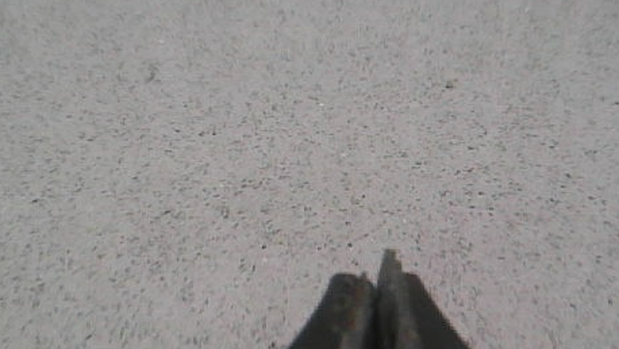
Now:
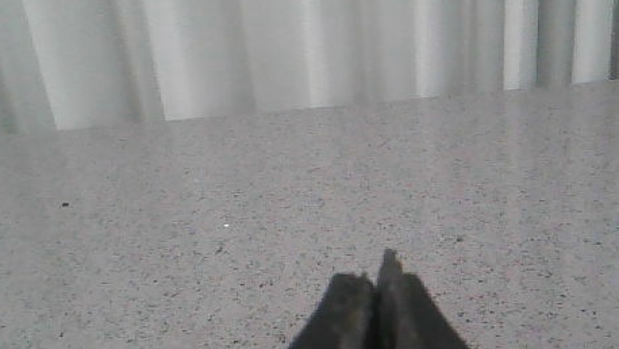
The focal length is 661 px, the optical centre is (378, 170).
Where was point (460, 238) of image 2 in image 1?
[451, 84]
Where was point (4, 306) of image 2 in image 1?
out of view
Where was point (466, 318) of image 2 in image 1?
[450, 199]
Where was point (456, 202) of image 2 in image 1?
[449, 30]
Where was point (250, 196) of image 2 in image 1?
[197, 4]
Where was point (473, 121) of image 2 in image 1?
out of view
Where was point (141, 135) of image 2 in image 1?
out of view
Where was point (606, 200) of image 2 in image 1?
out of view
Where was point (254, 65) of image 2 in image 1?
out of view
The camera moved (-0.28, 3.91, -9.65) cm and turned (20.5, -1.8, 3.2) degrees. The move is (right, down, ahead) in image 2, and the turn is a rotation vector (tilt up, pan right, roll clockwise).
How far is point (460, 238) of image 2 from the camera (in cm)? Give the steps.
In image 1: (451, 84)
Lens distortion: small
With the camera's turn undone = (451, 84) rotated by (-20.5, 1.8, -3.2) degrees = (475, 319)
Disparity in y = 319 − 238 = 81 px
Pixels from centre = 319 − 170 = 149 px
Depth = (focal length × move down − pixels from centre × move ahead) ÷ disparity = (661 × 3.91 − 149 × (-9.65)) ÷ 81 = (2584.51 − (-1437.85)) ÷ 81 = 4022.36 ÷ 81 = 49.7 cm
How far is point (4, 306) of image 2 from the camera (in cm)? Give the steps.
In image 1: out of view, so can't triangulate
Depth by eye ≈ 45.4 cm
